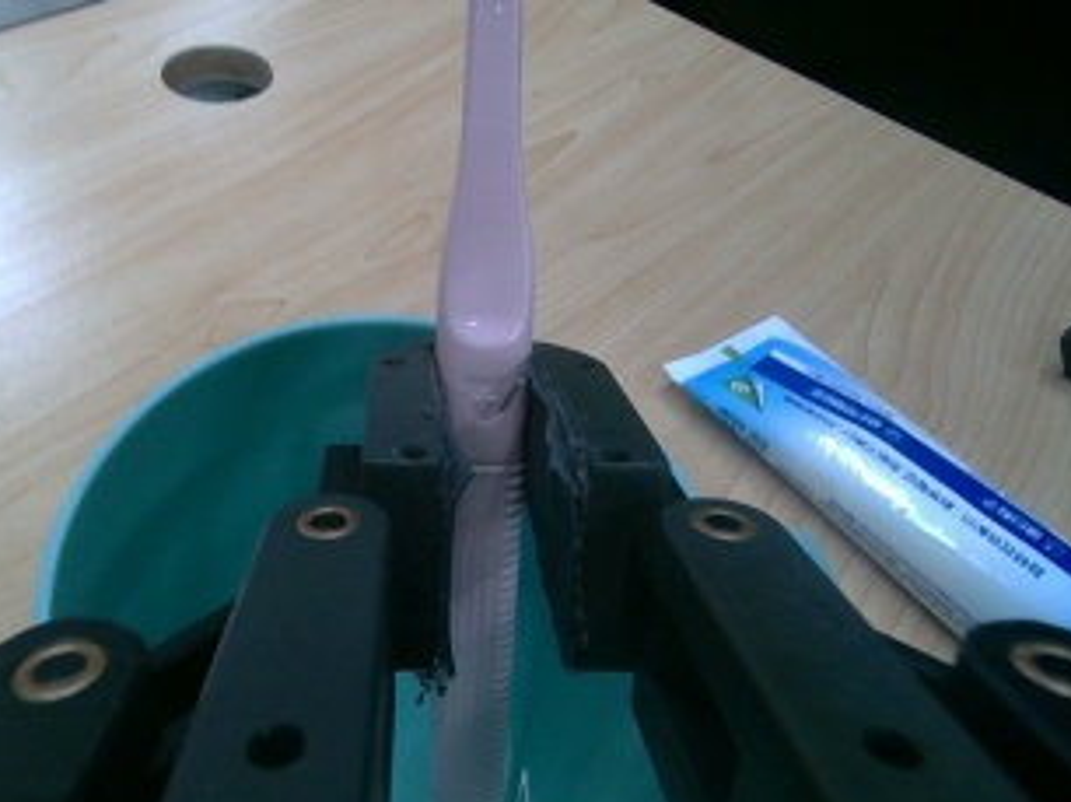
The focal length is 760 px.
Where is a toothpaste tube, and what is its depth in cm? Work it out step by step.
Position in the image: (957, 541)
Endpoints: (887, 569), (966, 467)
Apparent size = √((966 − 887)² + (569 − 467)²) = 129 px
Actual size ≈ 3.7 cm
Depth = focal length × actual size / apparent size = 760 × 3.7 / 129 = 21.8 cm
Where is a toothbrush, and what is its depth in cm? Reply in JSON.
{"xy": [481, 341], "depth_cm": 9.1}
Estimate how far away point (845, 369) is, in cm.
27.2
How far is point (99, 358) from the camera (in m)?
0.237
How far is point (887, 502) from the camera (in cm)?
21.1
